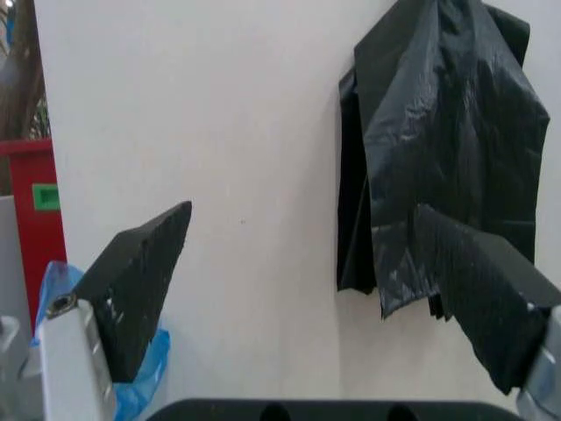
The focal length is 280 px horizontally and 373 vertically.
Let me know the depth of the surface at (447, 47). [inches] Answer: 14.7 in
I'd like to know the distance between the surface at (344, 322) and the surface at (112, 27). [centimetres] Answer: 59.6 cm
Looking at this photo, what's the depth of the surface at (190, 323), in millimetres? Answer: 598 mm
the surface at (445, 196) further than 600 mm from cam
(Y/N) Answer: N
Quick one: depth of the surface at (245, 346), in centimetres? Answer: 59.9 cm
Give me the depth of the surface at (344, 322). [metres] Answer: 0.574 m
